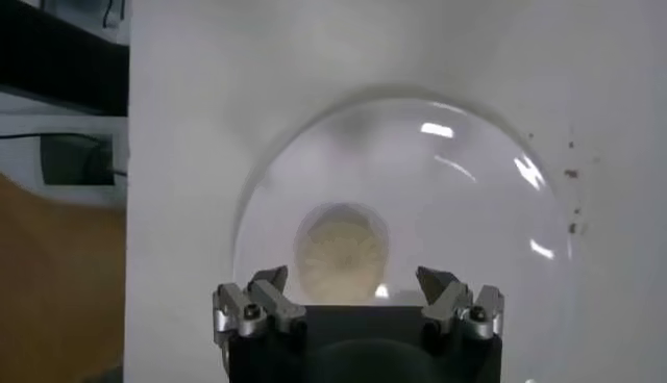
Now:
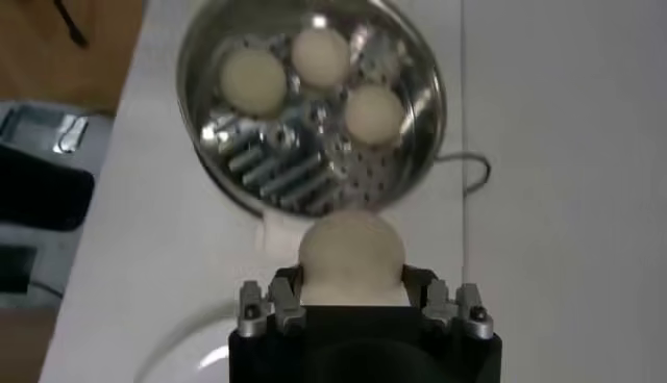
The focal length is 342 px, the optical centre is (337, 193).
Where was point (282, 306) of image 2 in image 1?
on the gripper
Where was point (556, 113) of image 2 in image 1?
out of view
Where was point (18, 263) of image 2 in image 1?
[99, 156]
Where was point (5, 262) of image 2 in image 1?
[88, 156]
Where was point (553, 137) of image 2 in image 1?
out of view
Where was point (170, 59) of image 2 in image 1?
out of view
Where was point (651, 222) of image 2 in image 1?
out of view
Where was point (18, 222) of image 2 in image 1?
[85, 107]
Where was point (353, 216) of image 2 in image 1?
moved
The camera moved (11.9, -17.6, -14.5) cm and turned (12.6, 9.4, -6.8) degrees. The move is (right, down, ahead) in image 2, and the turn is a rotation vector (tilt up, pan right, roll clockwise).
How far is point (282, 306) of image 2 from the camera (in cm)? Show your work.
Match in image 1: it moves with the camera, so can't triangulate
Depth by eye ≈ 15.3 cm
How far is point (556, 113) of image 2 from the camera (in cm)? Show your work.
Match in image 1: out of view, so can't triangulate
Depth by eye ≈ 72.0 cm
